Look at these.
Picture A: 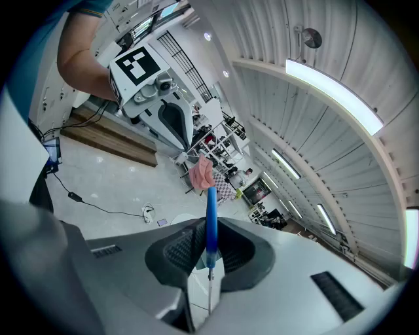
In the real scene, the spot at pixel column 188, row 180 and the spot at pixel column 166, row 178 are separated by 139 cm, point to point.
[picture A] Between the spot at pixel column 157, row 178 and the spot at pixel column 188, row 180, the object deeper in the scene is the spot at pixel column 188, row 180.
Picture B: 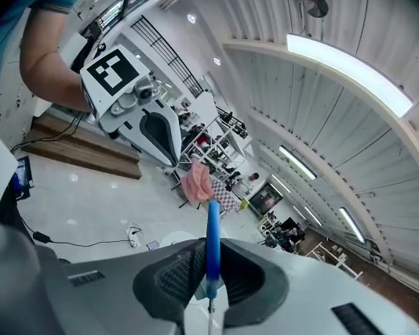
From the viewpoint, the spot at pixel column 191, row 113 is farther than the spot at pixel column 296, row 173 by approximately 629 cm.
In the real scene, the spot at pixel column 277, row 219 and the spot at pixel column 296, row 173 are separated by 488 cm, point to point.
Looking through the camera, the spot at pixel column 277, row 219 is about 898 cm away.
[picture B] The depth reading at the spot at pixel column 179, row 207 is 368 cm.
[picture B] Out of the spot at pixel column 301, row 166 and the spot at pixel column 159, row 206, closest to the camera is the spot at pixel column 159, row 206.
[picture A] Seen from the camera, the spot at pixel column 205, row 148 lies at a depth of 517 cm.
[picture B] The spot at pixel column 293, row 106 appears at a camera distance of 317 cm.
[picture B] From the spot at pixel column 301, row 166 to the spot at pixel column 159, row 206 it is 532 cm.
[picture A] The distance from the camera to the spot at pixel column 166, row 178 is 345 cm.
